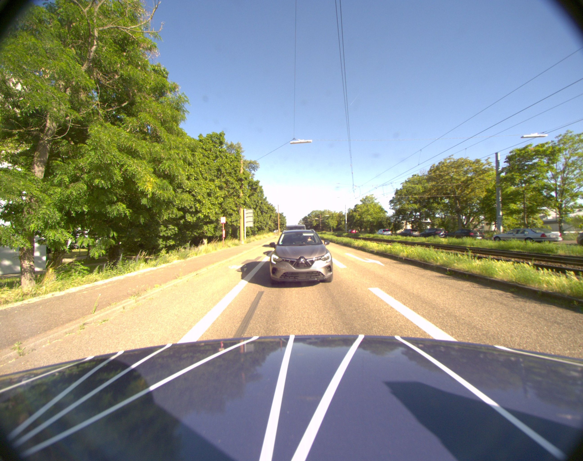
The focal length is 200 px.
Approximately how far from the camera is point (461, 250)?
14533 millimetres

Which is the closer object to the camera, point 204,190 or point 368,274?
point 368,274

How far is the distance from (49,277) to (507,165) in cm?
4033

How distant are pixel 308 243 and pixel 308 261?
2.34m

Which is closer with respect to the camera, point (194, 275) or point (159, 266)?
point (194, 275)

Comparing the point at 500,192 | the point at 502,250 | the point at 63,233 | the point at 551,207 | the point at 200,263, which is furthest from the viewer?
the point at 500,192

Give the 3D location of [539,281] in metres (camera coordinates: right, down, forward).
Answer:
(5.25, 1.03, 4.36)

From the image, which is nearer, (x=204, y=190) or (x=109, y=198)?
(x=109, y=198)

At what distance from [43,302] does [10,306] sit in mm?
494

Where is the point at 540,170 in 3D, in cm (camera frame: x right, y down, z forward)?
(2601, -658, 2149)

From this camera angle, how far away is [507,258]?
32.7ft

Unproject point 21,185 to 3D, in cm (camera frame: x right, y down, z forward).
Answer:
(-732, -128, 552)

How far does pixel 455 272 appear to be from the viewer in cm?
658

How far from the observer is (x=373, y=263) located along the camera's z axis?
384 inches

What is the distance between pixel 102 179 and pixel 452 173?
1650 inches

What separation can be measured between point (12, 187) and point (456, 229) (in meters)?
45.8

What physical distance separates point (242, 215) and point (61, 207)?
20625 mm

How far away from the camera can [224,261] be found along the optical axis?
11.5 metres

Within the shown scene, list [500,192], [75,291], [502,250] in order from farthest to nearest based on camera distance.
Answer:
[500,192] → [502,250] → [75,291]

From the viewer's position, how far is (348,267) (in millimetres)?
8775

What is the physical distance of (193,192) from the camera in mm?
11461

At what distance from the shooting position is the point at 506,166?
26817 mm

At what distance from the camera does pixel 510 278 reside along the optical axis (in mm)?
5069
